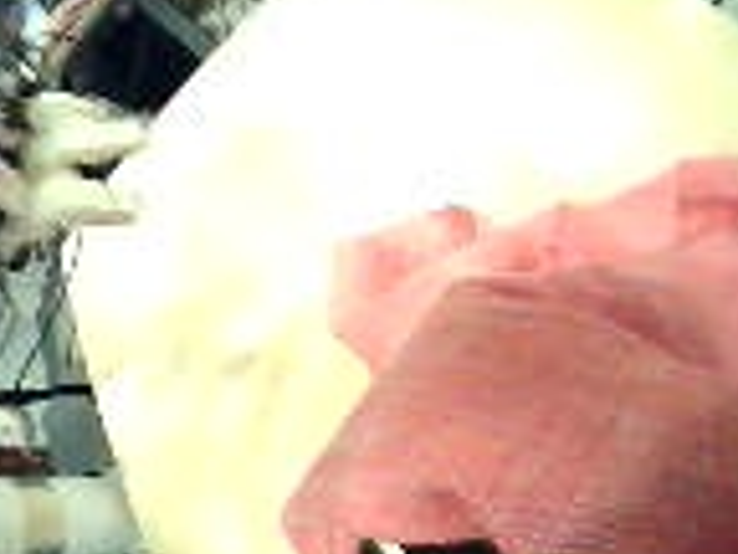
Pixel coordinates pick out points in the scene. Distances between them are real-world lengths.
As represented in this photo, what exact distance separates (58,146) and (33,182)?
0.020 meters

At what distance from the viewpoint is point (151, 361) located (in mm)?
348

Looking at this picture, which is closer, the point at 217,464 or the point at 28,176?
the point at 28,176

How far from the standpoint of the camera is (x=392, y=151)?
1.036 feet

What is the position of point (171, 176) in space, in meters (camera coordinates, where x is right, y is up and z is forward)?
(-0.234, 0.129, 0.427)

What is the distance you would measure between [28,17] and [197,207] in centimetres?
128.1

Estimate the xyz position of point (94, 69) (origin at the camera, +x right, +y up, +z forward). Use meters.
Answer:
(-1.305, 1.113, 1.514)

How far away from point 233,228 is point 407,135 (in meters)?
0.181

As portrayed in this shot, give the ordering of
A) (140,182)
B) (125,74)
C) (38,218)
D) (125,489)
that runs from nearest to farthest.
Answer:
(38,218) → (125,489) → (140,182) → (125,74)

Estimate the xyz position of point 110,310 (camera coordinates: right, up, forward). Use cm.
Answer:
(-31.5, -3.6, 40.3)

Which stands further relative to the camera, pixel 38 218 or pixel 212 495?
pixel 212 495

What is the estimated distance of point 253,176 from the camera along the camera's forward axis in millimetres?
368

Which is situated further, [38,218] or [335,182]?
[335,182]

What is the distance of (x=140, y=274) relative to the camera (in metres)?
0.396

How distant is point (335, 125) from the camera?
347 mm

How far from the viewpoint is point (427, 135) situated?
30.7 centimetres

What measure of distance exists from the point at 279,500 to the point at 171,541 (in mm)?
138

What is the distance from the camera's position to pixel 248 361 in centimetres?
30.5

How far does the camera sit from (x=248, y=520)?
0.851ft

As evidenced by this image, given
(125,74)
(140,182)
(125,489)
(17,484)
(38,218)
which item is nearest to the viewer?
(38,218)

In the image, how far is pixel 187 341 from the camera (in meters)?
0.337

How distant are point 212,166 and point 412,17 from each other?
26.2 cm

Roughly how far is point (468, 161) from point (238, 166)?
0.753 ft
